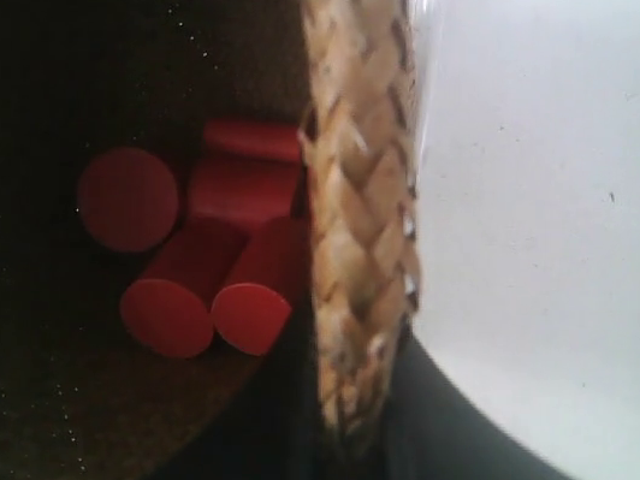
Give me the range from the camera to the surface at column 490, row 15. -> 33.3cm.
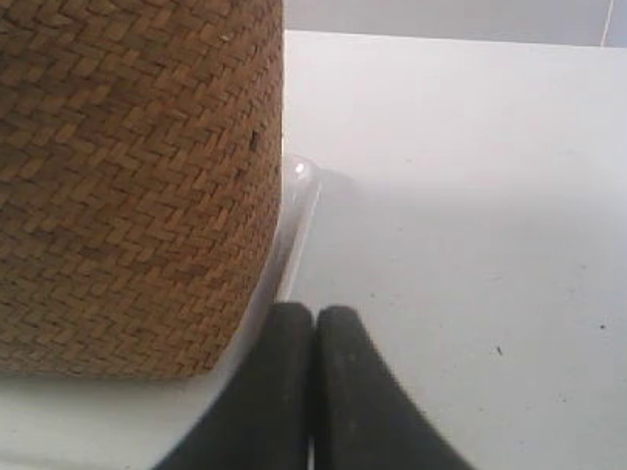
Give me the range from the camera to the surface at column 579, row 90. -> 59.9cm.
